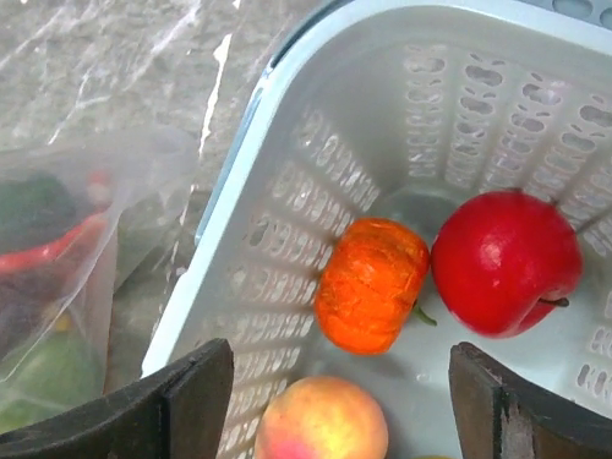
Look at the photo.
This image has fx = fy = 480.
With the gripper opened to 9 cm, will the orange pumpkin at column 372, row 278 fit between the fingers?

Yes

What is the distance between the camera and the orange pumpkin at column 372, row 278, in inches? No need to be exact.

10 in

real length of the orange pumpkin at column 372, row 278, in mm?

76 mm

